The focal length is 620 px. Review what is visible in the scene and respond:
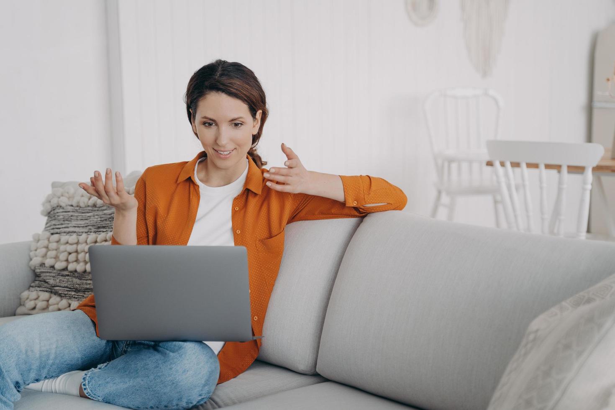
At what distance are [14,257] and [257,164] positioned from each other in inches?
33.4

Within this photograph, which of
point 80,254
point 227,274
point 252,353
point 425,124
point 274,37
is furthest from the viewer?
point 425,124

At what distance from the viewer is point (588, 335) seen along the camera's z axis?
2.68 ft

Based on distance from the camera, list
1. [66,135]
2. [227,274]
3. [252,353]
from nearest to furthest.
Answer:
[227,274] → [252,353] → [66,135]

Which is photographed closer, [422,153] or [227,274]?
[227,274]

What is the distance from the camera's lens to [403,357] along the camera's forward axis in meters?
1.27

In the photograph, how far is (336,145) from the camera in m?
3.69

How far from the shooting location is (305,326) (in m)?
1.47

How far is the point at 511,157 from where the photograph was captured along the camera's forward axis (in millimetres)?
2393

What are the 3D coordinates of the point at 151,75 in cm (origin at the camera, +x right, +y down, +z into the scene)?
(-73, -60, 287)

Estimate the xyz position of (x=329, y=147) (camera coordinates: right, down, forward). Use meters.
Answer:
(0.13, -0.34, 3.65)

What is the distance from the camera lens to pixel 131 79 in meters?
2.80

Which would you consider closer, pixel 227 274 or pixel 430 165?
pixel 227 274

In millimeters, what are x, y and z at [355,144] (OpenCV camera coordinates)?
(296, -373, 3777)

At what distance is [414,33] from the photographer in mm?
3961

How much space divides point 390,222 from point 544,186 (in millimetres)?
1101

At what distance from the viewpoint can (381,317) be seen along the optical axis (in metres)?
1.32

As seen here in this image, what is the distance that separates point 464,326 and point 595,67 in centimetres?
431

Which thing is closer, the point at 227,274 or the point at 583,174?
the point at 227,274

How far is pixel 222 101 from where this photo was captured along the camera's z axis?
150cm

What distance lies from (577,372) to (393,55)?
10.9 feet

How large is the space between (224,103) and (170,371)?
2.09ft

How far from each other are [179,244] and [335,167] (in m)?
2.27
